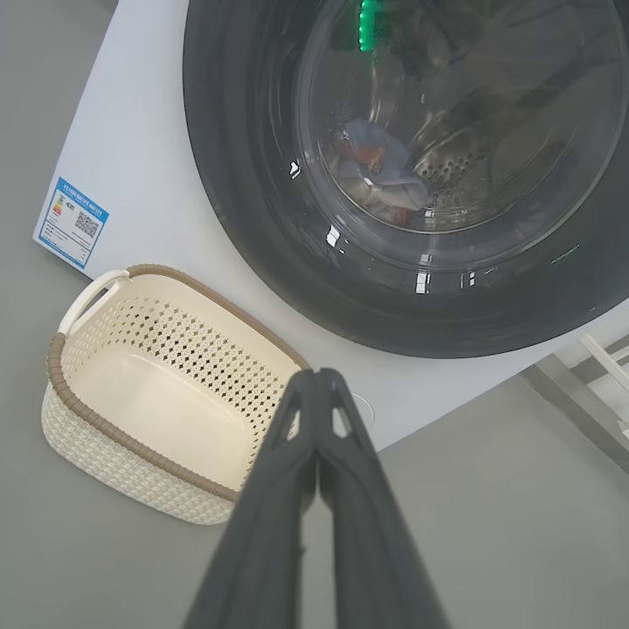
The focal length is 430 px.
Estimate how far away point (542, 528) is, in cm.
95.0
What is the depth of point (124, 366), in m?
0.54
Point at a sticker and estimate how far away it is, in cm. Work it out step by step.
Location: (73, 221)
Endpoints: (47, 211), (99, 236)
Apparent size = sqrt((99 - 47)**2 + (236 - 211)**2) = 58 px
Actual size ~ 6.9 cm
Distance = focal length * actual size / apparent size = 430 * 6.9 / 58 = 51.2 cm
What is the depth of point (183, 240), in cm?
49.8
